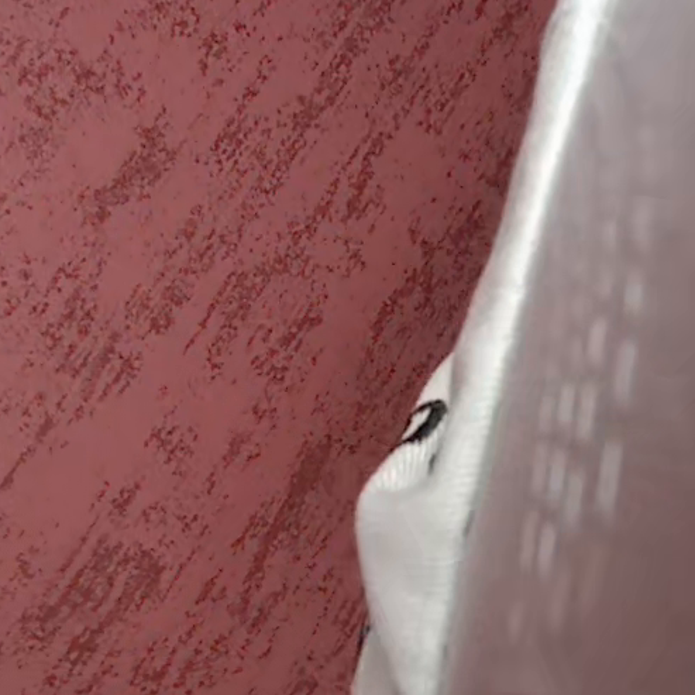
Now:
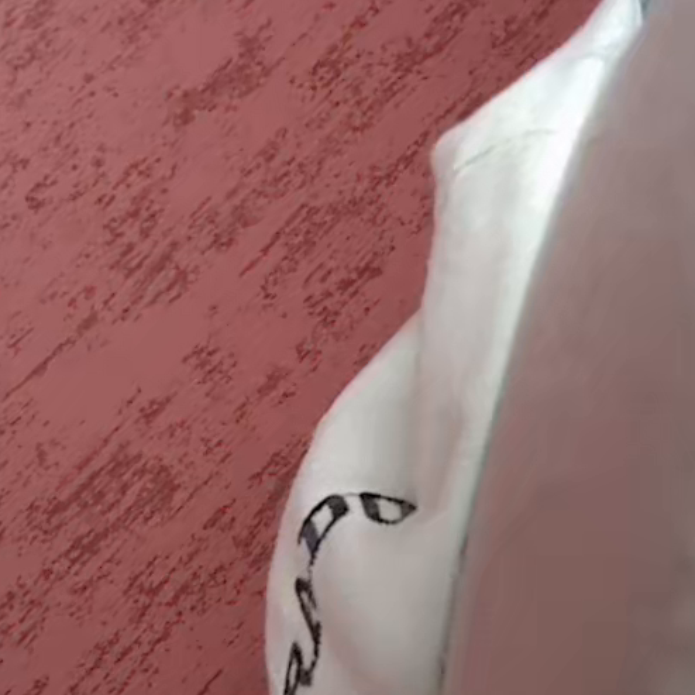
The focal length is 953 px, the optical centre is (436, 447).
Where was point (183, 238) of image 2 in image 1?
[122, 329]
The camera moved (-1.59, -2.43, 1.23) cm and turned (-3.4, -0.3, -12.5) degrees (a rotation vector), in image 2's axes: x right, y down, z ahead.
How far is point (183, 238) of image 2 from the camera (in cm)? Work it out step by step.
Match in image 1: (122, 329)
Lens distortion: small, but non-square pixels can throw off triangulation
Depth by eye ≈ 53.3 cm
